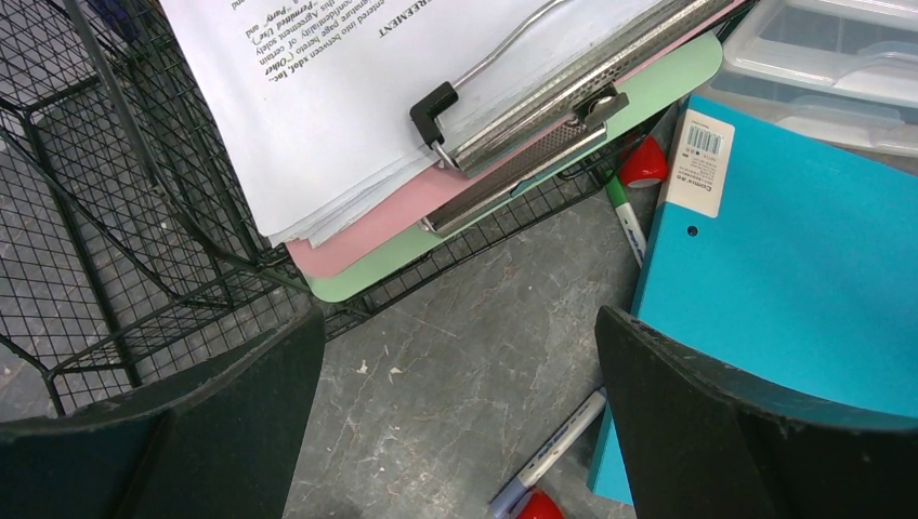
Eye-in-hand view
Tell me: which way should the gripper move sideways to avoid the teal folder located at <778, 281>, left or right?
left
Right or left — which way should the gripper go to line up with the white sticker located at <693, 189>?
right
The teal folder located at <778, 281> doesn't move. Which direction in the frame, up or down, does the white sticker located at <693, 189> have to travel to reach it?
down
